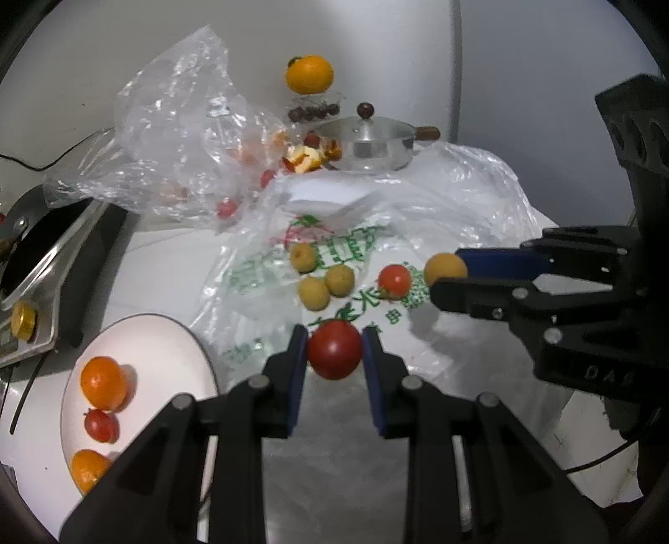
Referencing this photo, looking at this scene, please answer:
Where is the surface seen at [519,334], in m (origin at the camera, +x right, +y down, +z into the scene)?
(0.071, 0.025, 0.076)

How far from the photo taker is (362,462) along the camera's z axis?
120 millimetres

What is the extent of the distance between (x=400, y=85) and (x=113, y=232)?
2.597 feet

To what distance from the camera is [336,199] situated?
23.1 cm

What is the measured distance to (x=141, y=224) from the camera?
348 mm

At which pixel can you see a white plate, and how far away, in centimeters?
[159,347], 16.5 centimeters

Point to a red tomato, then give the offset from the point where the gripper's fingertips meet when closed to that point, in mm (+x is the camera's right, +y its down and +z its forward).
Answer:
(335,350), offset (1, -1, -26)

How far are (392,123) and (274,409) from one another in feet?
1.443

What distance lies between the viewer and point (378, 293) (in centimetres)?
21.1

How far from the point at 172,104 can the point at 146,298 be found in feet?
0.745

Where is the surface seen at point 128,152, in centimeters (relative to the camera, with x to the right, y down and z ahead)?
(-23.7, -13.6, 20.2)

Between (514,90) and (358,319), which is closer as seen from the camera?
(358,319)

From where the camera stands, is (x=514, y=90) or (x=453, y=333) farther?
(x=514, y=90)

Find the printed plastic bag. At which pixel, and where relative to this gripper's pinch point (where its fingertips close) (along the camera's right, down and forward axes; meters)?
[351,251], offset (0.020, -0.053, 0.123)

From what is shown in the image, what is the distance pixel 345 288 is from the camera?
0.204 meters

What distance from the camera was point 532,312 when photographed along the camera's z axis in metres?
0.071

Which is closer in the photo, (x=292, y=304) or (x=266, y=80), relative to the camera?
(x=292, y=304)

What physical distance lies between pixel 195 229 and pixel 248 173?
0.352ft

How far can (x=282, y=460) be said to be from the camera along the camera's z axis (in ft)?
0.400

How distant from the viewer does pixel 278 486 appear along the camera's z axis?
0.357 feet

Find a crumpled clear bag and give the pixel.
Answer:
(180, 138)

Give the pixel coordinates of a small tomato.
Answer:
[101, 426]

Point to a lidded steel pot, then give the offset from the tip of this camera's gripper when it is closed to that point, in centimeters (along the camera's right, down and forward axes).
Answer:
(372, 142), offset (5.8, -21.8, 20.2)
